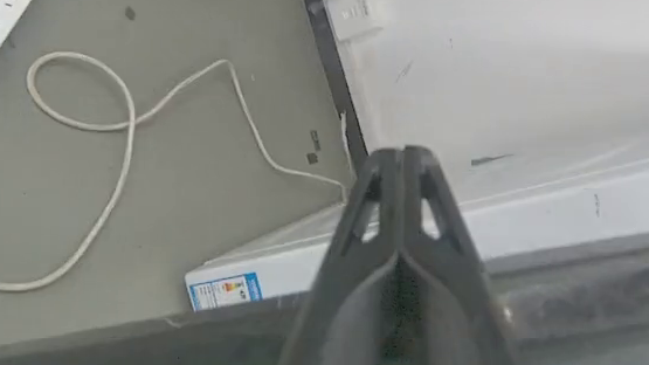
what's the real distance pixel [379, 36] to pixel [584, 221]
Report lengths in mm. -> 742 millimeters
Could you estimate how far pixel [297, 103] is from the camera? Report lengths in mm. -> 1087 millimeters
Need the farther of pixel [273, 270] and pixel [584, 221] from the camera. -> pixel [273, 270]
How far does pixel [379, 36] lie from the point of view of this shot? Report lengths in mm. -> 1201 millimeters
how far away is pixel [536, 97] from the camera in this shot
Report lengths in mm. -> 1048 millimeters
